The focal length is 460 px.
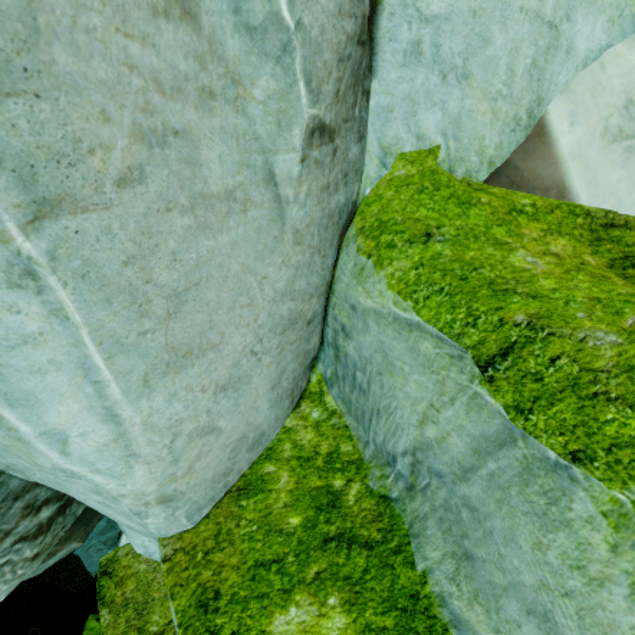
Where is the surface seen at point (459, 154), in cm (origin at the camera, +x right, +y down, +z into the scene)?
(58, -66, 187)

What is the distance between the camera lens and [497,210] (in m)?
1.70

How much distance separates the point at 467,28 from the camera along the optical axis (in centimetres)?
167

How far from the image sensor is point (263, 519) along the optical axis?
5.95 feet

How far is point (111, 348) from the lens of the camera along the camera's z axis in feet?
3.88

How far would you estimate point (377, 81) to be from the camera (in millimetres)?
1716

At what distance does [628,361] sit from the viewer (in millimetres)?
1114

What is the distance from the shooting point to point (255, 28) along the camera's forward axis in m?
1.17

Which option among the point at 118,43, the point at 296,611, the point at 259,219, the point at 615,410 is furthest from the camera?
the point at 296,611

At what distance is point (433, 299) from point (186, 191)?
2.53 ft

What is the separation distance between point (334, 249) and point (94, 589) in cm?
931

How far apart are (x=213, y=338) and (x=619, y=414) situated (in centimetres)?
112

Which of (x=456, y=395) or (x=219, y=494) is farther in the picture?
(x=219, y=494)

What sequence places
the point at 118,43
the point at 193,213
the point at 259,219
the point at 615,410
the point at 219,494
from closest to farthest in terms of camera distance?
the point at 118,43
the point at 615,410
the point at 193,213
the point at 259,219
the point at 219,494

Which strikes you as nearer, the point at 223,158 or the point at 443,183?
the point at 223,158

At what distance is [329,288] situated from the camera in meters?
1.91

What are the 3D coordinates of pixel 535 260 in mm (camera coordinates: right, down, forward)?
(734, -190, 1513)

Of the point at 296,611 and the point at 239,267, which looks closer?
the point at 239,267

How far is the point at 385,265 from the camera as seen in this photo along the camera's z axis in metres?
1.57

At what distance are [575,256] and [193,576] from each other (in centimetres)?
180

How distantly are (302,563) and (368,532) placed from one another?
0.26 metres

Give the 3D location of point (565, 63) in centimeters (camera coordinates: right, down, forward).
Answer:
(98, -100, 179)

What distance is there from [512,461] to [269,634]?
1.02m
